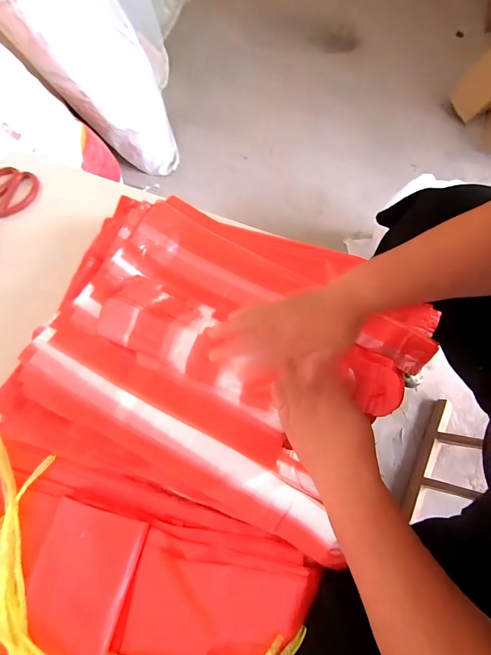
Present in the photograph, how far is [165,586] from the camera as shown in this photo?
0.31 metres

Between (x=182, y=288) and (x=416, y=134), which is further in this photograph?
(x=416, y=134)

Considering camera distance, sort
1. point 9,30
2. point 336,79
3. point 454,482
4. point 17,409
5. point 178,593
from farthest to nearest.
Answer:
point 336,79
point 9,30
point 454,482
point 17,409
point 178,593

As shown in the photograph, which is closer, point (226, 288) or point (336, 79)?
point (226, 288)

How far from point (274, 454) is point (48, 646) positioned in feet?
0.97

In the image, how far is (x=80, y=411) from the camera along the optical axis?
0.40 meters

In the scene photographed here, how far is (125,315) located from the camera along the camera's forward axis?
405mm

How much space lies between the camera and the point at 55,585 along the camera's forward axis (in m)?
0.32

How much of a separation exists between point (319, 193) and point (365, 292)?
992 millimetres

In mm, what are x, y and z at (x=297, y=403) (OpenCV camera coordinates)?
(59, 89, 346)

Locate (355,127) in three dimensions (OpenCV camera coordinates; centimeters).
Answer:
(44.8, -78.8, 135.9)

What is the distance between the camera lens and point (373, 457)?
302 mm

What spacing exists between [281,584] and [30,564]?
0.923 ft

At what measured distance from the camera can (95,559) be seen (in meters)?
0.33

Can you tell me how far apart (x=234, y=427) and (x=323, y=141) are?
1281 mm

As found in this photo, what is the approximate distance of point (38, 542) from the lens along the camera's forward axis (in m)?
0.35

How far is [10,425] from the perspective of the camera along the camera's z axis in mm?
400

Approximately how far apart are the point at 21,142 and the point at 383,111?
1.40 metres

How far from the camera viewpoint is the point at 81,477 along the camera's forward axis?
15.20 inches

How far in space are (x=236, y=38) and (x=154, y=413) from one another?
1.92 meters

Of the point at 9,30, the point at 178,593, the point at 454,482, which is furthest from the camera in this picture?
the point at 9,30

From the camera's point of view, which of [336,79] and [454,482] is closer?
[454,482]

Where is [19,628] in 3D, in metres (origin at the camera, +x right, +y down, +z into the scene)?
(-0.228, 0.306, 0.292)
